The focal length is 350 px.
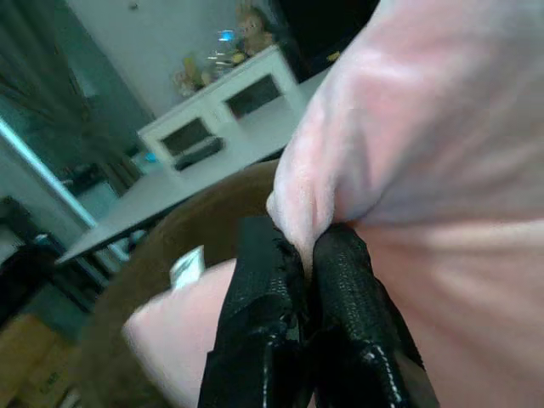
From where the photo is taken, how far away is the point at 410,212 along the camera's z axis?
0.324 feet

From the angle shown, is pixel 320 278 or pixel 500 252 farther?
pixel 500 252

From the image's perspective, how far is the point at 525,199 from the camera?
0.098 metres

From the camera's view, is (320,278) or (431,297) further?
(431,297)

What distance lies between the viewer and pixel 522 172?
95mm

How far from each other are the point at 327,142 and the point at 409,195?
29 mm

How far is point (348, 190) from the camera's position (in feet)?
0.279

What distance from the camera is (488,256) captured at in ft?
0.329

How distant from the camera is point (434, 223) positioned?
0.102 m

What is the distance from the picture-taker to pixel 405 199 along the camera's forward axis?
0.313 ft

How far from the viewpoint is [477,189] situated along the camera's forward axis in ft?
0.316

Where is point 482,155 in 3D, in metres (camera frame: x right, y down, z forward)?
(0.057, -0.012, 0.092)

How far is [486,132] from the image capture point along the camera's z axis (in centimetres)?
8.9

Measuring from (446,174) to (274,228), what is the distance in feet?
0.165

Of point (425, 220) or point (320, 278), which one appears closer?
point (320, 278)

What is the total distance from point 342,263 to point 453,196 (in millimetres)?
48

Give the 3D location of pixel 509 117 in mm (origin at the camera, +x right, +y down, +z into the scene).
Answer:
(62, -22, 89)

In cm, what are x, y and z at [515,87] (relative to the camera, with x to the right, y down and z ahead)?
(6.1, -2.8, 8.5)

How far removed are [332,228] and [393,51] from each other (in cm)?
4.8
